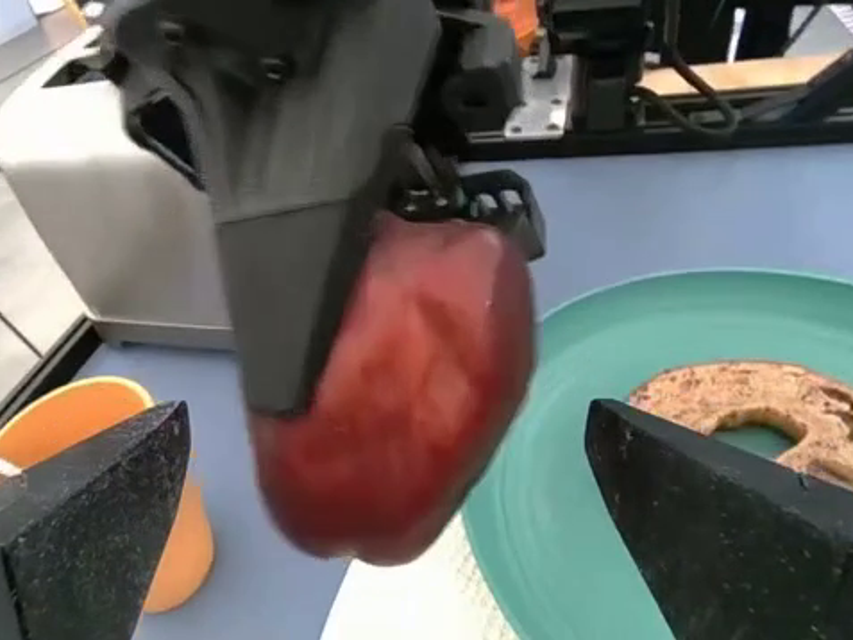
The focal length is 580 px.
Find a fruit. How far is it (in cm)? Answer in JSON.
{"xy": [372, 463], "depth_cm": 10.4}
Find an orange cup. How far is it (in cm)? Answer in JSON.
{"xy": [83, 408], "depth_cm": 26.8}
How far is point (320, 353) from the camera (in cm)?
10.5
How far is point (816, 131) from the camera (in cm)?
44.7
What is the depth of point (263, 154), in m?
0.114
